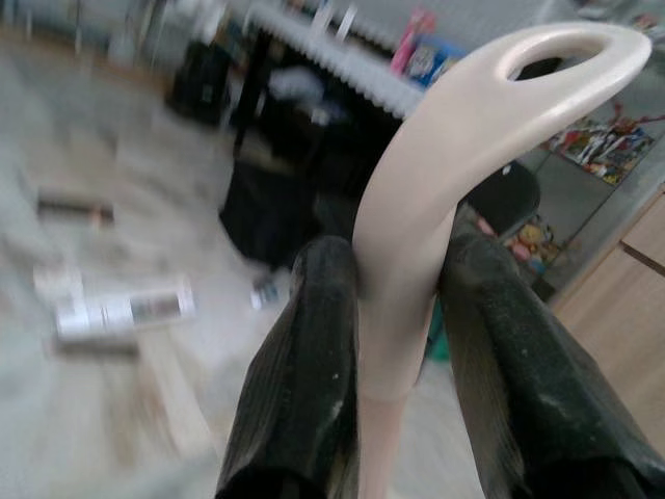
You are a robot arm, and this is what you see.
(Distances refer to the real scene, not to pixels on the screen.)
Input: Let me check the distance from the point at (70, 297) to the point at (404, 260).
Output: 1.05m
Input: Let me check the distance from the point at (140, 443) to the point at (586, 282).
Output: 1.14m
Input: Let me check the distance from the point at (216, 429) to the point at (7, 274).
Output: 0.56m
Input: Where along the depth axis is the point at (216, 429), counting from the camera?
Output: 0.90m
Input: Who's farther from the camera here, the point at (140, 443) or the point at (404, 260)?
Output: The point at (140, 443)
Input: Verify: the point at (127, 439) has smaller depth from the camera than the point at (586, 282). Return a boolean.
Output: True
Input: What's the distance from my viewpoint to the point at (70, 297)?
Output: 0.93m
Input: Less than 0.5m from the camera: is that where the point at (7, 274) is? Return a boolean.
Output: False
